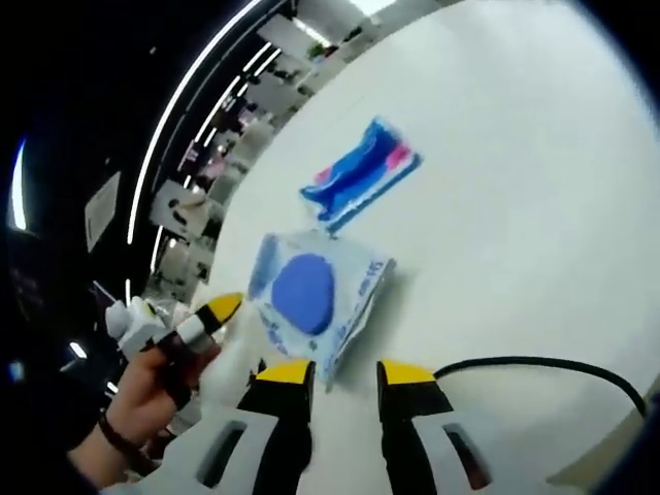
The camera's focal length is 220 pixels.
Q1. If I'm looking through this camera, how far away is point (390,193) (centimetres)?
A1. approximately 19.5 cm

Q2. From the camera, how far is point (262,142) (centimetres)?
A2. approximately 233.9 cm

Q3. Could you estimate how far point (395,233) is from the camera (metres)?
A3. approximately 0.173 m

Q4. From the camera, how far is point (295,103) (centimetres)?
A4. approximately 221.6 cm

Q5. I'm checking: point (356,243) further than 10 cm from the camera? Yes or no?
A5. yes

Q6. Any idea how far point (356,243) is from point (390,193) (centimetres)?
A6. approximately 6.0 cm

